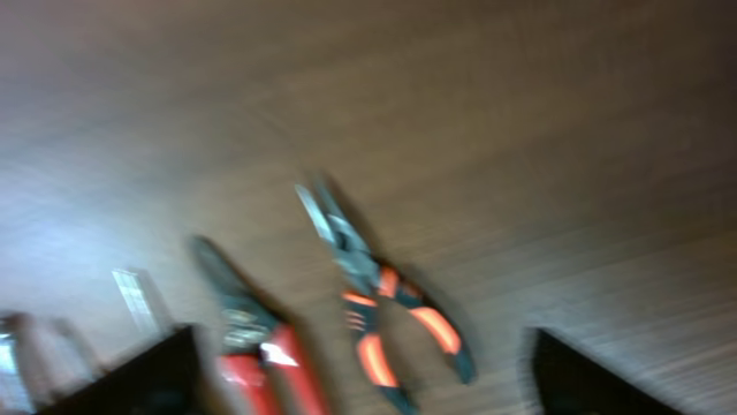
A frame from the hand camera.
Still short of the pliers located at 374,278 after the jaws advance 0.06 metres straight ahead? Return a boolean.
Answer:
True
